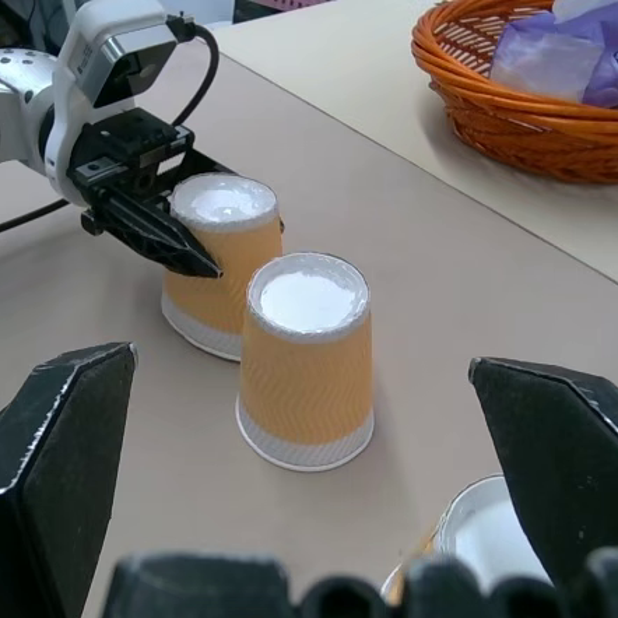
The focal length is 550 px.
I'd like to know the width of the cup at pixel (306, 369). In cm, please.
5.7

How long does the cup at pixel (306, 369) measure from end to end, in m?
0.103

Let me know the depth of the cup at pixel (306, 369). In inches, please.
9.0

